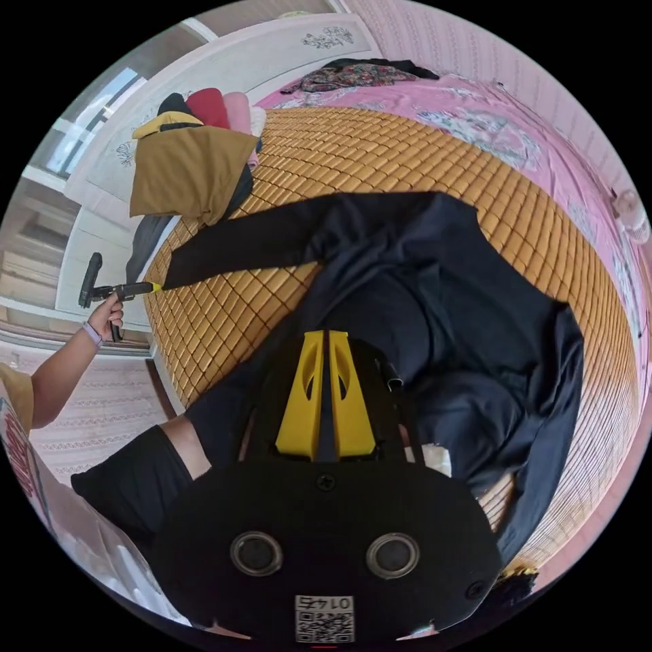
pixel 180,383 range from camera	0.309 m
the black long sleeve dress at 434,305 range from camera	0.189 m
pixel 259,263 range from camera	0.273 m
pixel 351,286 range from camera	0.210 m
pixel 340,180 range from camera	0.252 m
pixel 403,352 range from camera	0.184 m
